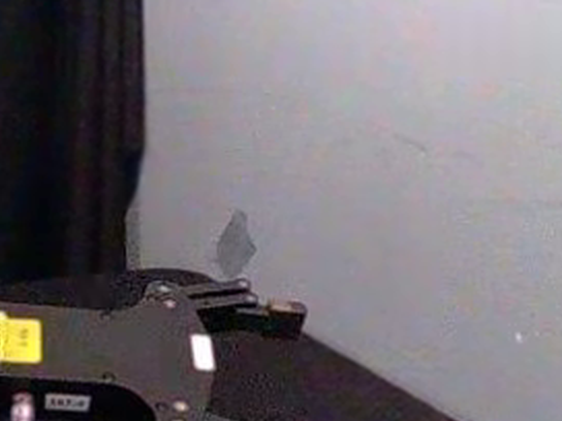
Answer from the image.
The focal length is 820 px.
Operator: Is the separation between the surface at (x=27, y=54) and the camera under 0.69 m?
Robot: No
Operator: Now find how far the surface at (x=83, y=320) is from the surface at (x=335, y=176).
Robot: Estimated: 39.2 cm.
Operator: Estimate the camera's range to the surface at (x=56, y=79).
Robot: Its depth is about 93.4 cm.
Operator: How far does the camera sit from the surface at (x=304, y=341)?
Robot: 71.4 cm.
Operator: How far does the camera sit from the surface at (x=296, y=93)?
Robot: 73.2 cm.
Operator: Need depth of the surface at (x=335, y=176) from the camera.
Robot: It's 69.8 cm away.
